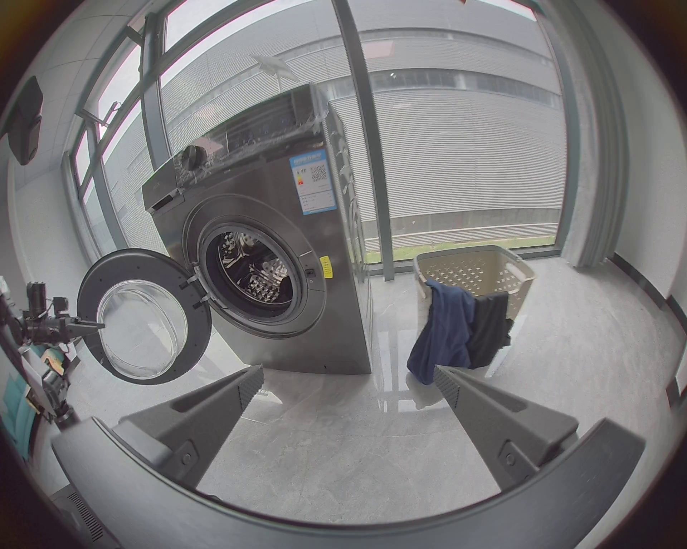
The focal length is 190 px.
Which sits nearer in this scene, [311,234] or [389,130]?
[311,234]

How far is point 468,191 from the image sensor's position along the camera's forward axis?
0.943 m

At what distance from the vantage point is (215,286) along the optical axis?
50.9cm

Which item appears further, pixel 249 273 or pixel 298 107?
pixel 249 273

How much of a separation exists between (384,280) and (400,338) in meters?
0.462

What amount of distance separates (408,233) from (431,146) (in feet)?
1.796

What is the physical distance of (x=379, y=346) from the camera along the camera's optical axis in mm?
753

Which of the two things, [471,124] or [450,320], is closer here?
[450,320]

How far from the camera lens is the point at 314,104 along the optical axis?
235 millimetres

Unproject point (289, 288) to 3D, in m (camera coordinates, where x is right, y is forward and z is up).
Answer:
(-0.197, 0.658, -0.054)

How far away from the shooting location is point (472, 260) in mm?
636

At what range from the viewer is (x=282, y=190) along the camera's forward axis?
32.5 cm

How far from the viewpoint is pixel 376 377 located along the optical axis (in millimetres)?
630

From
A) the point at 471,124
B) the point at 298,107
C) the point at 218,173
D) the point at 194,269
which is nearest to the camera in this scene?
the point at 298,107

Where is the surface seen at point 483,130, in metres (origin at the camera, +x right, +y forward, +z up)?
(0.807, 0.732, 0.828)

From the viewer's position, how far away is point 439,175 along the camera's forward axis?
3.039 ft

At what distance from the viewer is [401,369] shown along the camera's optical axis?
63.7 cm

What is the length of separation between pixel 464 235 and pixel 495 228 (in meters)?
0.246

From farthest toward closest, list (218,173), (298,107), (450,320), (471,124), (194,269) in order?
(471,124) > (194,269) > (450,320) > (218,173) > (298,107)

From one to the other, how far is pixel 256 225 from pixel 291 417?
638 mm

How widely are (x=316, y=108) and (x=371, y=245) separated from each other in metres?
0.970

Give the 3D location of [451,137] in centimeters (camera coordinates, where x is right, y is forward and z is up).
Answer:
(60.5, 79.9, 76.4)

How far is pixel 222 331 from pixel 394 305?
810 millimetres
